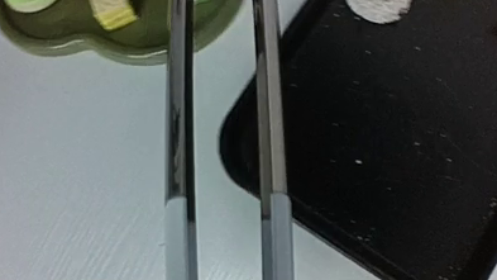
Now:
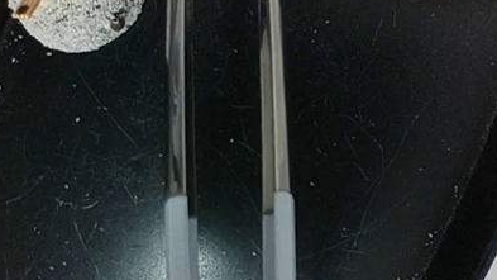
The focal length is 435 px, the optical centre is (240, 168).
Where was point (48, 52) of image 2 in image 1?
[356, 17]
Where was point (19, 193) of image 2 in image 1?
[327, 81]
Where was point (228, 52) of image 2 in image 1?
[440, 42]
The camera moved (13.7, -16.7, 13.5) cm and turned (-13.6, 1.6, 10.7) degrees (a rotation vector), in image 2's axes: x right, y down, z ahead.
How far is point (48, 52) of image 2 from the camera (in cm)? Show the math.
Match in image 1: (356, 17)
Lens distortion: too large to triangulate
Estimated depth: about 16.6 cm
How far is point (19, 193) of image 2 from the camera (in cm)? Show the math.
Match in image 1: (327, 81)
Lens distortion: too large to triangulate
Estimated depth: about 17.6 cm
